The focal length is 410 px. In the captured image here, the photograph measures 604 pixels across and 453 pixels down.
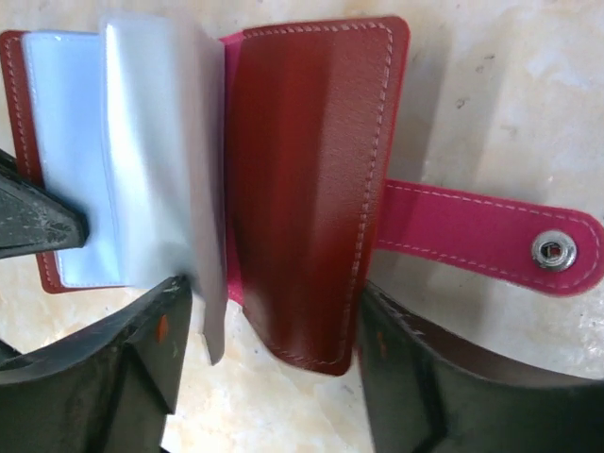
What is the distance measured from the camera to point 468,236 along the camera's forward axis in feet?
0.405

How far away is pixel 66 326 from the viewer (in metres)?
0.220

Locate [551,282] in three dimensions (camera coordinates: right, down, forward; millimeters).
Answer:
(68, 15, 115)

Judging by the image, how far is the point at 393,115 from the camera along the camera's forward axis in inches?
4.44

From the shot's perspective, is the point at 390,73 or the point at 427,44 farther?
the point at 427,44

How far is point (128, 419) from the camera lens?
8.5 cm

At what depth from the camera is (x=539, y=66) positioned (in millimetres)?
127

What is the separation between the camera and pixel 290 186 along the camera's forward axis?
5.00 inches

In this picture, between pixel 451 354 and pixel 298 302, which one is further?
pixel 298 302

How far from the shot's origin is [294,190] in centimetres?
12.6

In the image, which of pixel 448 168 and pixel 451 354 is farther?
pixel 448 168

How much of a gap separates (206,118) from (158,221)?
38 mm

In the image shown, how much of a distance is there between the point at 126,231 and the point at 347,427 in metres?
0.111

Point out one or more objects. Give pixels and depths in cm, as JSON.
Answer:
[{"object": "metal stud", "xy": [554, 249], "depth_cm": 11.6}]

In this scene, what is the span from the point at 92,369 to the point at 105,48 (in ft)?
0.312

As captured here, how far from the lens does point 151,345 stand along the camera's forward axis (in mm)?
100

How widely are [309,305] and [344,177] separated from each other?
0.043 metres

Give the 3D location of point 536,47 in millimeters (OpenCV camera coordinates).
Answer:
(71, -54, 127)
